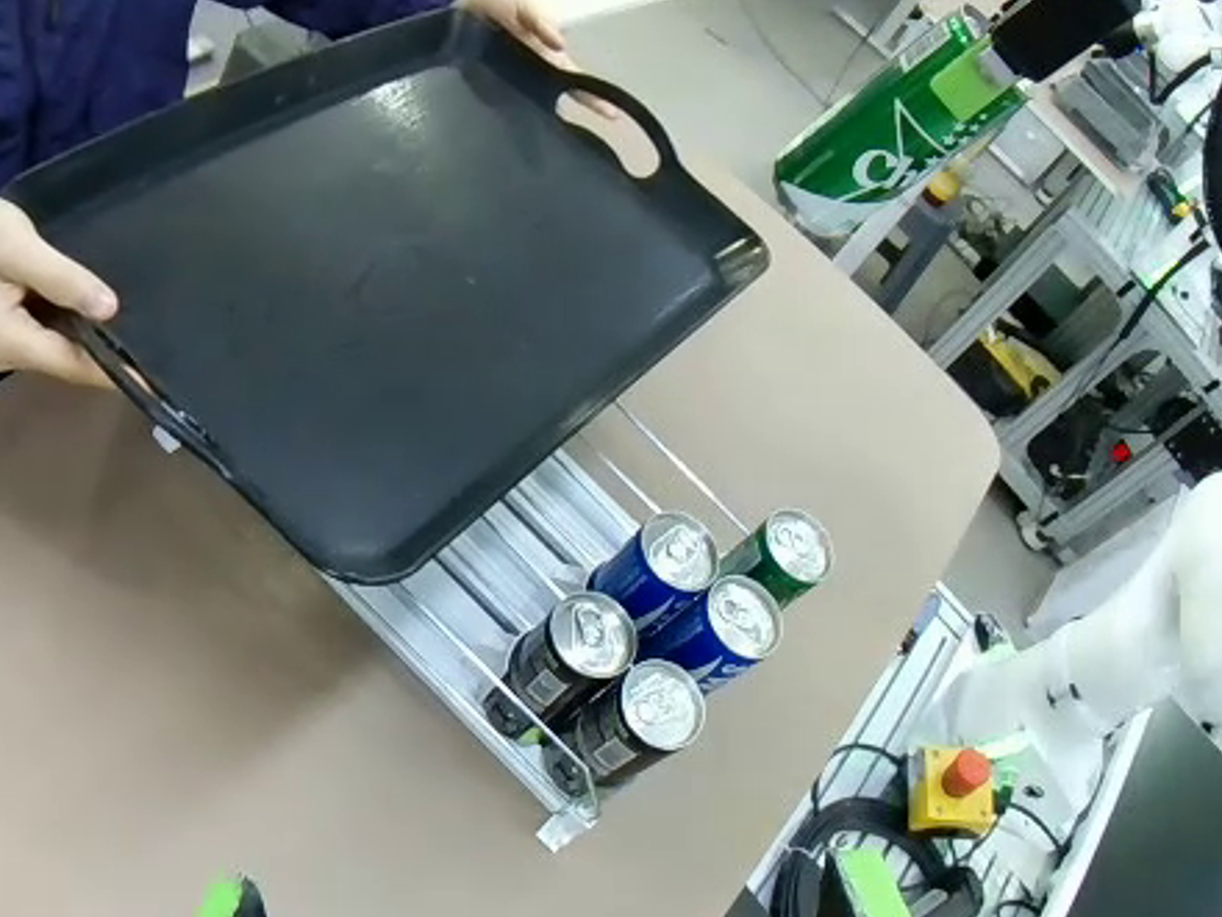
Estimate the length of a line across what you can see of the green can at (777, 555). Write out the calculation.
Physical size ≈ 4.6 cm
Edges: (756, 534), (809, 587)
Size in pixels = √((809 - 756)² + (587 - 534)²) = 75 px
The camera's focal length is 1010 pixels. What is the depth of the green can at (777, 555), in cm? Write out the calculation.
Depth = focal length · physical size / size in pixels = 1010 · 4.6 / 75 = 61.9 cm
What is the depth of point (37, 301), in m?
0.441
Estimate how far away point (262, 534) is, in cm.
64.5
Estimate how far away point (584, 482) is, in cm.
74.2
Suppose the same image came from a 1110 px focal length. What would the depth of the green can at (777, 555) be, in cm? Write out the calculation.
Depth = focal length · physical size / size in pixels = 1110 · 4.6 / 75 = 68.1 cm
